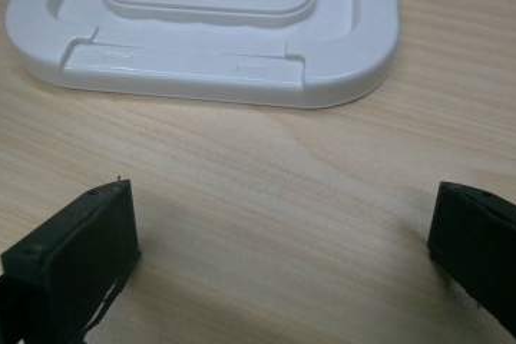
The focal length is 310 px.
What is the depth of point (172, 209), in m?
0.104
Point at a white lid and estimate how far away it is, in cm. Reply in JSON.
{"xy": [288, 53], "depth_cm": 11.9}
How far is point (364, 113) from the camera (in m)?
0.121
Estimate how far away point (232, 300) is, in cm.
9.1
